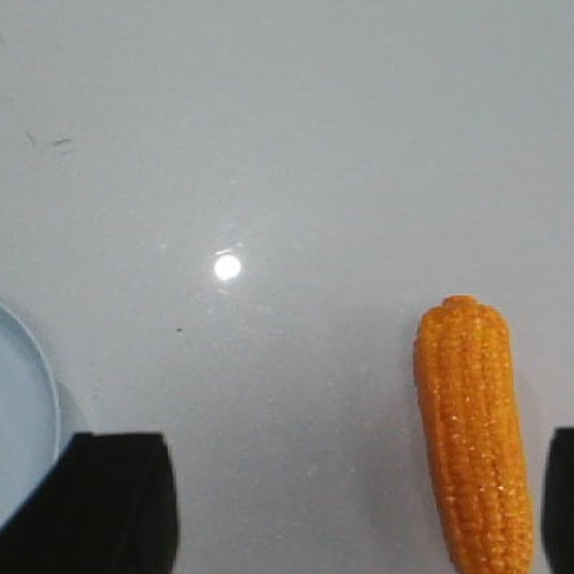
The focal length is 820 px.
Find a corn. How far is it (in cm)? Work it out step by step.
Pixel: (464, 363)
Edge pixels: (428, 460), (523, 448)
Size in pixels = √((523 - 428)² + (460 - 448)²) = 96 px
Real size ≈ 4.2 cm
Depth = focal length · real size / size in pixels = 820 · 4.2 / 96 = 35.9 cm
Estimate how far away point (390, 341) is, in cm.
43.0
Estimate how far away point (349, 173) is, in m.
0.484
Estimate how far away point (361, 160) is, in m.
0.488
